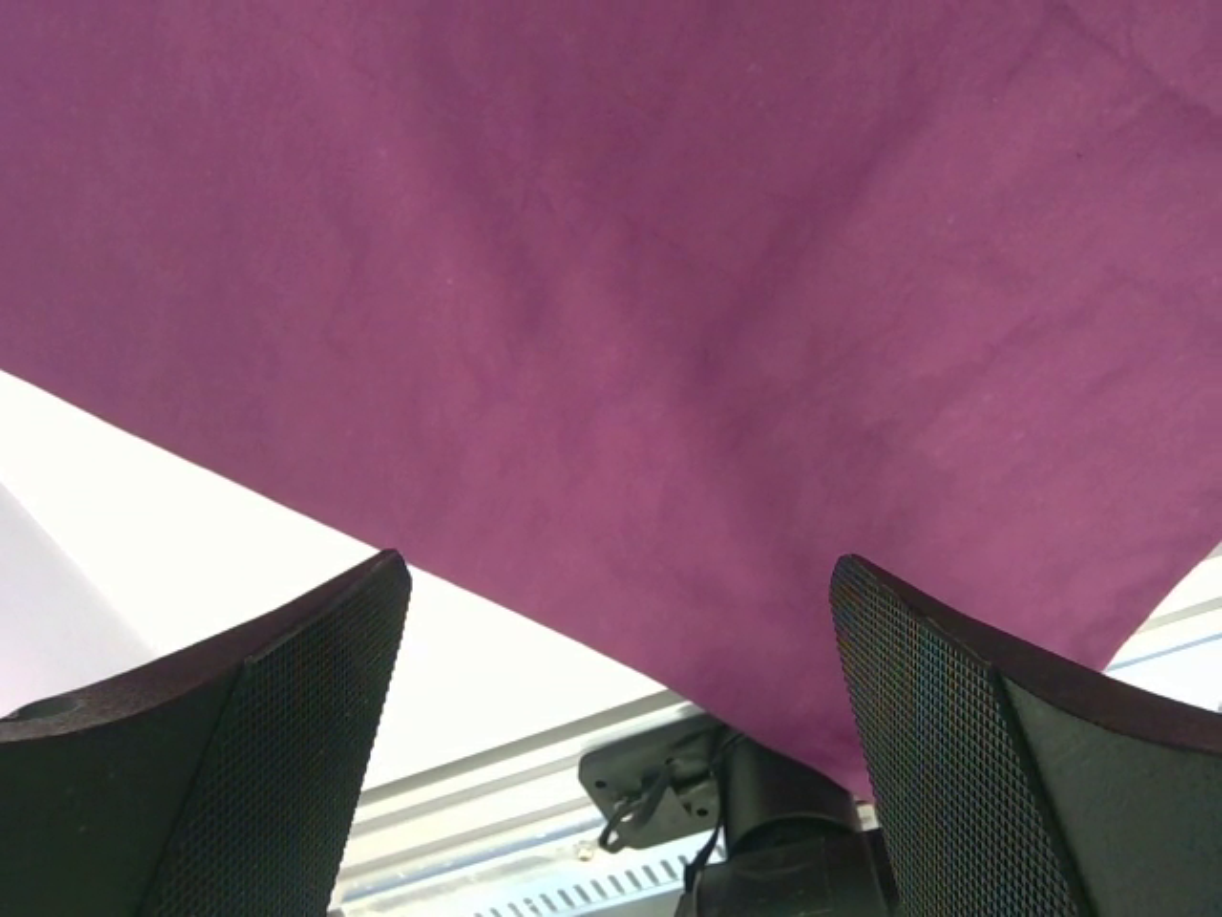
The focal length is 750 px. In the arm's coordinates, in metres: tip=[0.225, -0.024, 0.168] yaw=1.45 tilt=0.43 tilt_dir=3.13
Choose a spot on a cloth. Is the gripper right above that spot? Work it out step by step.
Cloth: at (625, 310)
Going straight down, the gripper lands at: (643, 342)
Error right in the picture: about -0.008 m
Error up in the picture: about 0.012 m
Picture right, in the arm's axes = (cos(yaw), sin(yaw)) = (cos(1.45), sin(1.45)) = (0.121, 0.993)
Picture up, in the arm's axes = (-sin(yaw), cos(yaw)) = (-0.993, 0.121)
Move = error right * picture right + error up * picture up = -0.008 * (0.121, 0.993) + 0.012 * (-0.993, 0.121) = (-0.013, -0.006) m
Goal = tip + move = (0.225, -0.024) + (-0.013, -0.006) = (0.212, -0.030) m
Length of the move = sqrt((-0.013)^2 + (-0.006)^2) = 0.014 m
Lined up (within 0.02 m)? 0.014 < 0.02, so yes
